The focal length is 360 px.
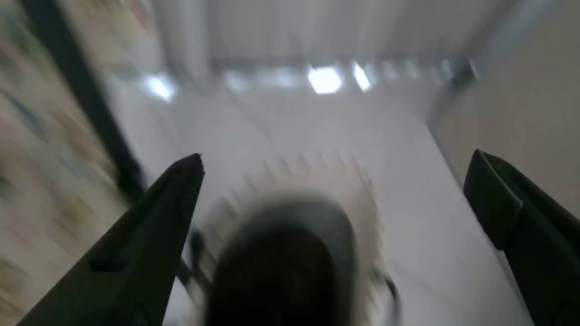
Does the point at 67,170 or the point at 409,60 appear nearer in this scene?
the point at 67,170

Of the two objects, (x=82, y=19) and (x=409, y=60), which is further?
(x=409, y=60)

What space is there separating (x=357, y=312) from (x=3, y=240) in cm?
94.6

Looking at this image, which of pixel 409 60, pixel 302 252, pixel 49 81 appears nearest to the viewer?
pixel 302 252

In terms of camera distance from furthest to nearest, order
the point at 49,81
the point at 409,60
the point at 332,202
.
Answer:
the point at 409,60, the point at 49,81, the point at 332,202

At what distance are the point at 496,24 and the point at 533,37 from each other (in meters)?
0.402

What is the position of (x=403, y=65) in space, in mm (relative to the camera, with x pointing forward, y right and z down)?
(1565, 507, -437)

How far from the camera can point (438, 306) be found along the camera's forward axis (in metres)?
1.068

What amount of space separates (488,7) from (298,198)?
1110 mm

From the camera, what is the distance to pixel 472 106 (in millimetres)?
1195

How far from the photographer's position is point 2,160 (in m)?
1.069

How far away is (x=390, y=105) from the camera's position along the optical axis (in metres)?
1.451

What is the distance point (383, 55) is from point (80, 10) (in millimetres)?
1098

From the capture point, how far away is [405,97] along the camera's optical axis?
1.486 metres

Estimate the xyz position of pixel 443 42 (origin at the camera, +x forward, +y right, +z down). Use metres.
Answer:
(1.498, 0.663, -0.521)

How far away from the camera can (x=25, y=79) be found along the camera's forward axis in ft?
3.868

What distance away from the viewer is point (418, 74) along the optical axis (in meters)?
1.554

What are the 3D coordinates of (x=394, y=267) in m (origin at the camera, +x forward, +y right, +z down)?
(1.099, 0.332, 0.331)

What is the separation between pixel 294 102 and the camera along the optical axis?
4.466ft

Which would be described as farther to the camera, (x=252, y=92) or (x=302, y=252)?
(x=252, y=92)

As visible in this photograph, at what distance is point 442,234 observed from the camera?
3.895ft

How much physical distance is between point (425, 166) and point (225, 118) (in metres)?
0.755

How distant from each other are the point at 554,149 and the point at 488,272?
46.0 cm
